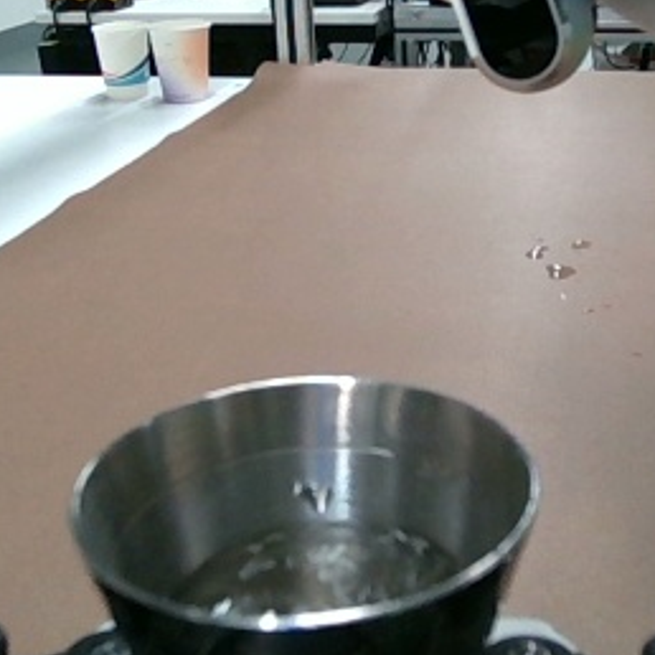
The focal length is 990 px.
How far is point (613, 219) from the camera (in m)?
0.705
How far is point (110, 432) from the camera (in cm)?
45.6
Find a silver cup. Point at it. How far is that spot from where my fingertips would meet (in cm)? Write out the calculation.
Where the fingertips would meet: at (344, 611), depth ≈ 16.4 cm
Silver cup: at (300, 544), depth ≈ 13.5 cm
Forward = object depth - fingertip depth = 13.5 - 16.4 = -2.9 cm
Right of the fingertips ≈ -0.4 cm
Down from the fingertips ≈ -2.0 cm
Distance = √(forward² + right² + down²) = √((-2.9)² + (-0.4)² + (-2.0)²) = 3.5 cm
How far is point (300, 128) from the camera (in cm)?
97.6
